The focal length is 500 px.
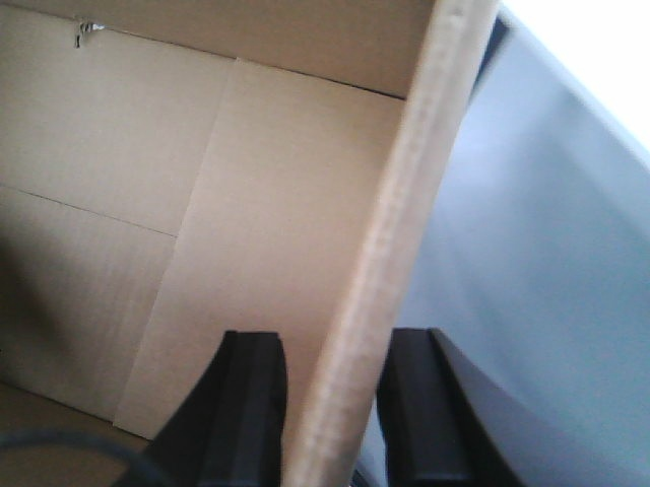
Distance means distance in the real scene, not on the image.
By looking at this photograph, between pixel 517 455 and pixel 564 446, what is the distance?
10mm

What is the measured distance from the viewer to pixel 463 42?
94 millimetres

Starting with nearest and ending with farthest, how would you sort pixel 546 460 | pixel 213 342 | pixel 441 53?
pixel 546 460
pixel 441 53
pixel 213 342

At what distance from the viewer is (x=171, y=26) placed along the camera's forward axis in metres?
0.309

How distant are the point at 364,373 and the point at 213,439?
30 millimetres

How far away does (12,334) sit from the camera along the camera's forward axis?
0.334 metres

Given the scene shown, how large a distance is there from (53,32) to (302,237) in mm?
224

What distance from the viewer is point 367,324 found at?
92 millimetres

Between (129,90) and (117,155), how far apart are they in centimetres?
4.5

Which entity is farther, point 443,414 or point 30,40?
point 30,40

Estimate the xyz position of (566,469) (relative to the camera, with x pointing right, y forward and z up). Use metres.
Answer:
(0.032, 0.065, -0.032)

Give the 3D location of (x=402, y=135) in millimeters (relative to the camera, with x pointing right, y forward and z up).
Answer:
(15, 94, 17)

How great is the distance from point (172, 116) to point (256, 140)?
62 mm

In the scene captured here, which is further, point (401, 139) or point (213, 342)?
point (213, 342)

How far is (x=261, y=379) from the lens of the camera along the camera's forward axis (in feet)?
0.311

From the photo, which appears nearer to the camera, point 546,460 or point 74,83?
point 546,460

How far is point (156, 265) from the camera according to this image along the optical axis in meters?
0.328

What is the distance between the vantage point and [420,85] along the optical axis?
9.5cm

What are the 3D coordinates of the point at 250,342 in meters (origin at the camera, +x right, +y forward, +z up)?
(-0.016, 0.109, -0.026)

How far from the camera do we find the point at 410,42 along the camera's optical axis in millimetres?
217

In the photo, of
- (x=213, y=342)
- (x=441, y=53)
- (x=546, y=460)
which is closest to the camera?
(x=546, y=460)

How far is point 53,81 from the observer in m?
0.346

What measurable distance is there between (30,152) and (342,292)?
23.5 cm
